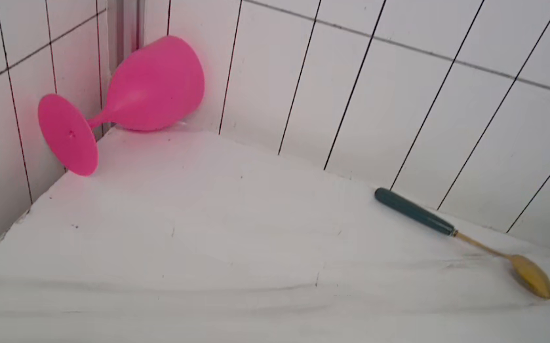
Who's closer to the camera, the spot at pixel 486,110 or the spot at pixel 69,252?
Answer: the spot at pixel 69,252
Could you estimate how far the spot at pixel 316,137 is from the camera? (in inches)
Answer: 21.2 inches
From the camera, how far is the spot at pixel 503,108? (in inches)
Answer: 19.5 inches
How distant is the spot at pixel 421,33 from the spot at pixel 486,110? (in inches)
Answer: 4.0 inches
